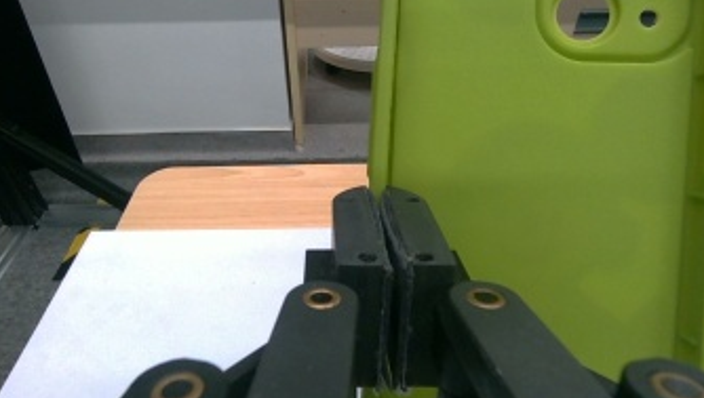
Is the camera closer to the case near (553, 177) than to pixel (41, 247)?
yes
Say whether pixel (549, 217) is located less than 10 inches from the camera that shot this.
yes
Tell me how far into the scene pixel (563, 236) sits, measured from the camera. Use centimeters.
15.7 centimeters
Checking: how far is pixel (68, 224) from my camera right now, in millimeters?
1237 millimeters
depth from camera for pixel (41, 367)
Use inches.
8.4 inches
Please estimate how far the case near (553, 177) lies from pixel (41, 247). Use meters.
1.373 meters
